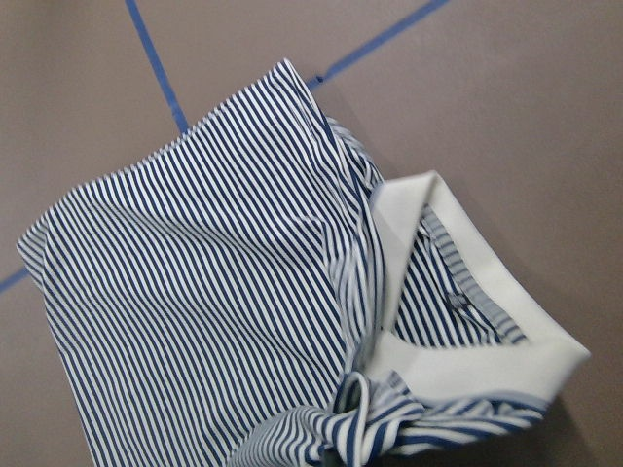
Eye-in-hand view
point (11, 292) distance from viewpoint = 43.2 cm
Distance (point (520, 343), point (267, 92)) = 25.9 cm
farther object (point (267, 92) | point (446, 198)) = point (267, 92)
